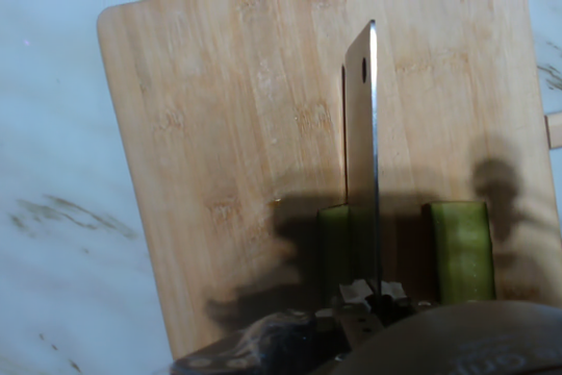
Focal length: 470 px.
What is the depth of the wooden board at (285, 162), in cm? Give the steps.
Real size: about 23.4 cm
Edge pixels: (133, 181), (545, 131)
Apparent size = sqrt((545 - 133)^2 + (181 - 131)^2) = 415 px
Depth = focal length * real size / apparent size = 470 * 23.4 / 415 = 26.5 cm
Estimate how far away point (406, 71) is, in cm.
26.2
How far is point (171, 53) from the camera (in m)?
0.259
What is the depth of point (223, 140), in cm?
26.5
